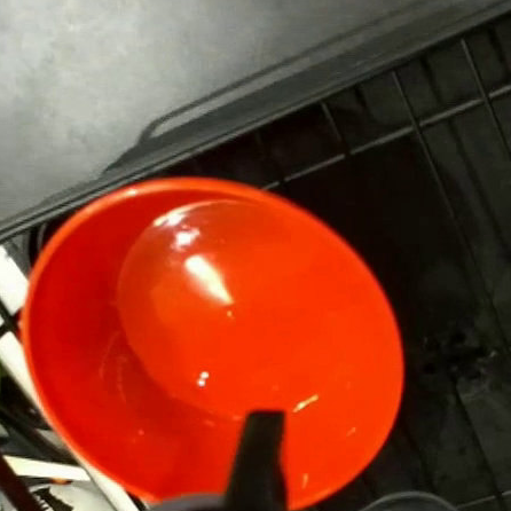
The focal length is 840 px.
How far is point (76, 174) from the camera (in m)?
0.376
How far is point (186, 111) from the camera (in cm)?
35.9
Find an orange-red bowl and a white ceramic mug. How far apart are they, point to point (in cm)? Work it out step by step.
Orange-red bowl: at (209, 315), depth ~ 34.8 cm
White ceramic mug: at (76, 504), depth ~ 61.4 cm
Offset in the image plane ~ 19.4 cm
Depth offset = 61.4 - 34.8 = 26.6 cm
Straight-line distance = sqrt(offset in the image plane**2 + depth offset**2) = sqrt(19.4**2 + 26.6**2) = 32.9 cm
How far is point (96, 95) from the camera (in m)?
0.359
